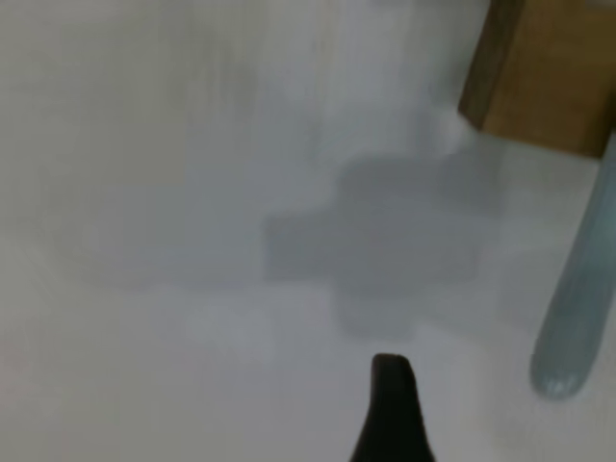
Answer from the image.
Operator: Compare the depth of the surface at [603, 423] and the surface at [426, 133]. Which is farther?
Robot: surface at [603, 423]
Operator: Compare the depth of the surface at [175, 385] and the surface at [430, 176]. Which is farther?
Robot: surface at [175, 385]
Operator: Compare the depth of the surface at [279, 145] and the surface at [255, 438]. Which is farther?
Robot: surface at [255, 438]
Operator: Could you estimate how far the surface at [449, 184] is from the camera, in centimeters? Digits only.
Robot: 17.2
